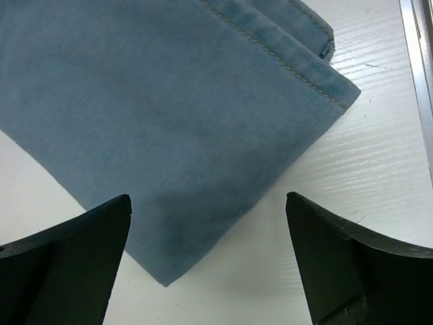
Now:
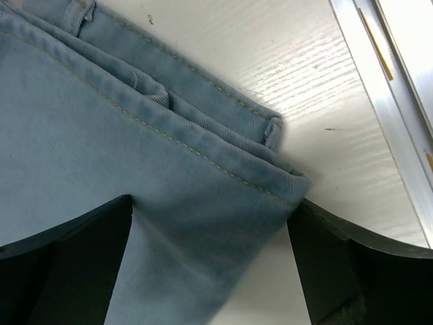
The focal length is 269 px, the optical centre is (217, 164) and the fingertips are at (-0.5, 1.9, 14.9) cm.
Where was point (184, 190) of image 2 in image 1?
[249, 88]
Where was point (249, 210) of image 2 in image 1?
[306, 108]
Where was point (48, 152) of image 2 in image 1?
[105, 45]
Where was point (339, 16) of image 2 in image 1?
out of view
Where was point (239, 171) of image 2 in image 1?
[306, 73]
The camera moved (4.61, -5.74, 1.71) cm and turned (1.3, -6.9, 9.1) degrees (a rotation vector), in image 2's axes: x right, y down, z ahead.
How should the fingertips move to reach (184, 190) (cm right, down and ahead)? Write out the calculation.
Same point in image 1: (249, 88)
Lens distortion: small
Without the rotation = (249, 88) rotated by (-1.3, 6.9, -9.1) degrees = (270, 86)
Shift in y = 86 - 190 = -104 px
Pixels from centre = 86 - 164 = -78 px
Depth = (focal length * move down - pixels from centre * move ahead) / shift = (269 * (-5.74) - (-78) * 1.71) / (-104) = (-1544.06 - (-133.38)) / (-104) = -1410.68 / (-104) = 13.6 cm
Right of the camera = (x - centre x) * depth / focal length = (184 - 217) * 13.6 / 269 = -1.7 cm
Down from the camera = (y - centre y) * depth / focal length = (190 - 164) * 13.6 / 269 = 1.3 cm
From the fingertips = (right, down, depth) - fingertips = (-1.7, 1.3, 13.6) - (-0.5, 1.9, 14.9) = (-1.2, -0.6, -1.3) cm
Is that point where the fingertips would close? maybe
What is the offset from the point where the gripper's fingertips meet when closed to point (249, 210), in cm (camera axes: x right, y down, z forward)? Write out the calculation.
Same point in image 1: (306, 108)
Lens distortion: small
Without the rotation = (306, 108) rotated by (-1.3, 6.9, -9.1) degrees = (333, 95)
Shift in y = 95 - 210 = -115 px
Pixels from centre = 95 - 164 = -69 px
Depth = (focal length * move down - pixels from centre * move ahead) / shift = (269 * (-5.74) - (-69) * 1.71) / (-115) = (-1544.06 - (-117.99)) / (-115) = -1426.07 / (-115) = 12.4 cm
Right of the camera = (x - centre x) * depth / focal length = (249 - 217) * 12.4 / 269 = 1.5 cm
Down from the camera = (y - centre y) * depth / focal length = (210 - 164) * 12.4 / 269 = 2.1 cm
From the fingertips = (right, down, depth) - fingertips = (1.5, 2.1, 12.4) - (-0.5, 1.9, 14.9) = (2.0, 0.2, -2.5) cm
Is that point where the fingertips would close? no
